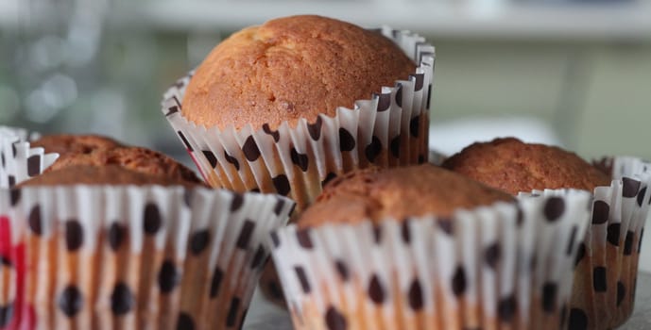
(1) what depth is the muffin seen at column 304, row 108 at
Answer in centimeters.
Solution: about 32.4 centimeters
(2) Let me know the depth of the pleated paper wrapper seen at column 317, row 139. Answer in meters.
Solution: about 0.321 meters
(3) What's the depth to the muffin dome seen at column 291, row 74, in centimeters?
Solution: about 33.0 centimeters
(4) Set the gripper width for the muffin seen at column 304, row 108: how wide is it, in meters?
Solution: about 0.068 meters
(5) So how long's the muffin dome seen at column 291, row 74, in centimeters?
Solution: about 5.8 centimeters
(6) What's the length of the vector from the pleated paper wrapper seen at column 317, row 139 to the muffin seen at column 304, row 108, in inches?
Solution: about 0.4 inches
